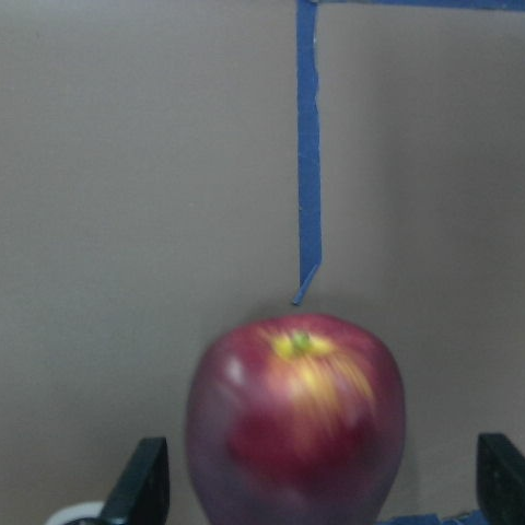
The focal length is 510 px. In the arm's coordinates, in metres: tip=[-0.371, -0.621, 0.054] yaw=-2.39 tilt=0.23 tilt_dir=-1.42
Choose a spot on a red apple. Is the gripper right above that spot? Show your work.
Red apple: at (296, 412)
Where the gripper would land: (307, 430)
Error right in the picture ≈ -0.003 m
Error up in the picture ≈ 0.006 m
Picture right, in the arm's axes = (cos(yaw), sin(yaw)) = (cos(-2.39), sin(-2.39)) = (-0.731, -0.683)
Picture up, in the arm's axes = (-sin(yaw), cos(yaw)) = (0.683, -0.731)
Move = error right × picture right + error up × picture up = -0.003 × (-0.731, -0.683) + 0.006 × (0.683, -0.731) = (0.006, -0.002) m
Target = tip + move = (-0.371, -0.621) + (0.006, -0.002) = (-0.365, -0.623) m
Length of the move = √(0.006² + (-0.002)²) = 0.006 m
Lined up (within 0.02 m)? 0.006 < 0.02, so yes
